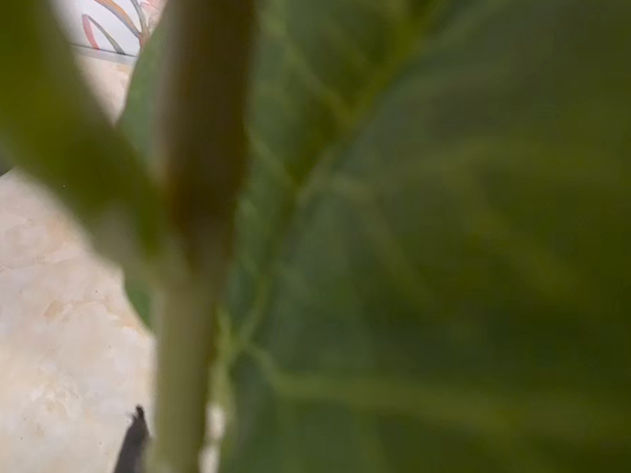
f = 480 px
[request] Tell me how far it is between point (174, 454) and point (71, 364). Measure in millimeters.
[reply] 337 mm.
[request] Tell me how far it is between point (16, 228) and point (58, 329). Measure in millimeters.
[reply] 117 mm.
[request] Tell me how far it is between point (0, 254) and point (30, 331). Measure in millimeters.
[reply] 88 mm.
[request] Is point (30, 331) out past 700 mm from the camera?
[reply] No.
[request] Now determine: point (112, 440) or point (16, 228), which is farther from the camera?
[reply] Point (16, 228).
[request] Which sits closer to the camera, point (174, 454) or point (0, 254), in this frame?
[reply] Point (174, 454).
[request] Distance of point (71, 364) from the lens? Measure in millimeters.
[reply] 366 mm.
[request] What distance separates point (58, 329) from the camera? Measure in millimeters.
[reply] 376 mm.
